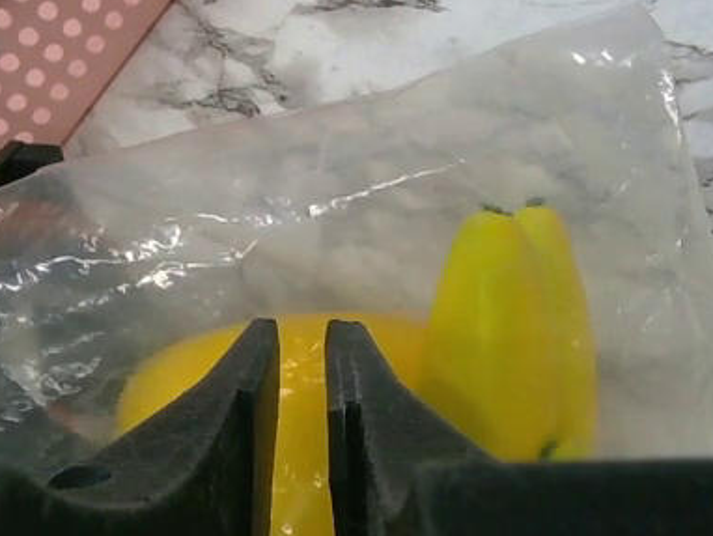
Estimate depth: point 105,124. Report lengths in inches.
approx. 14.5 in
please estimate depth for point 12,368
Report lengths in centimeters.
approx. 17.8 cm
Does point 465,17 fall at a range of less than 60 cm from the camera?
yes
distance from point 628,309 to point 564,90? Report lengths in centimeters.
approx. 8.4 cm
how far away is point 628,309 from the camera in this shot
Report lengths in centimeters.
approx. 23.8 cm
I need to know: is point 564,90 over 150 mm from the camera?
yes
